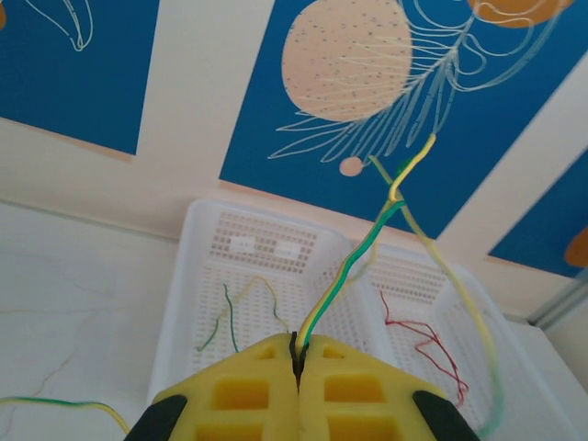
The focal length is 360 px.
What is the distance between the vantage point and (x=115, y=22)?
42.1 centimetres

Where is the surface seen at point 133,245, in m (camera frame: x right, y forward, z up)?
(-0.250, 0.559, -0.040)

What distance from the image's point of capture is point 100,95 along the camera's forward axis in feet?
1.539

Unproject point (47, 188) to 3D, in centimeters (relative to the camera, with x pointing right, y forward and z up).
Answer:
(-37.5, 54.3, 4.7)

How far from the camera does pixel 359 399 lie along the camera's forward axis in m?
0.072

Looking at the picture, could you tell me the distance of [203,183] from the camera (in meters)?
0.562

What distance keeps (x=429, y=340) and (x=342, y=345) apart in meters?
0.624

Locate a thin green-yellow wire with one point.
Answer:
[354,257]

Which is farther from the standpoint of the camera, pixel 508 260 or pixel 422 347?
pixel 508 260

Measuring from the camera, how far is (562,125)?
55.2 centimetres

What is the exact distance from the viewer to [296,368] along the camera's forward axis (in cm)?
7.4

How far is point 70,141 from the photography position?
1.650 feet

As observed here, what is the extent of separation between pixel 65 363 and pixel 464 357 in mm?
591

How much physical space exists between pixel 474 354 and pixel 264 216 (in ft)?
1.378

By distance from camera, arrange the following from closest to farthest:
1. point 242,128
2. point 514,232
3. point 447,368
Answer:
point 242,128, point 447,368, point 514,232

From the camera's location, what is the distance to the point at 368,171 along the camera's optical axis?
1.885 feet

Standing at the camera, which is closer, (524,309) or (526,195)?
(526,195)

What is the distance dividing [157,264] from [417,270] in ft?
1.471
